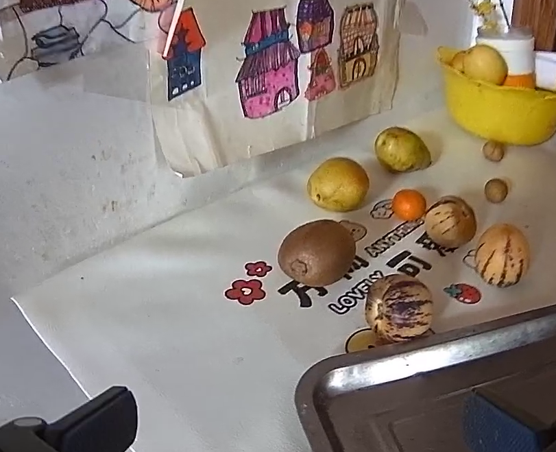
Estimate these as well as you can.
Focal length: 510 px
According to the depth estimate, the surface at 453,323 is 37.5 cm from the camera.
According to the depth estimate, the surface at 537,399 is 30.2 cm from the camera.
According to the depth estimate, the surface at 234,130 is 50.2 cm from the camera.
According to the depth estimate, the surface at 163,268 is 42.9 cm from the camera.
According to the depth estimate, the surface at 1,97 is 33.4 cm from the camera.
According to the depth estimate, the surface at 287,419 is 30.2 cm from the camera.
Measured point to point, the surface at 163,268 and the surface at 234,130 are 15.9 cm apart.
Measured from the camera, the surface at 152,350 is 35.0 cm away.
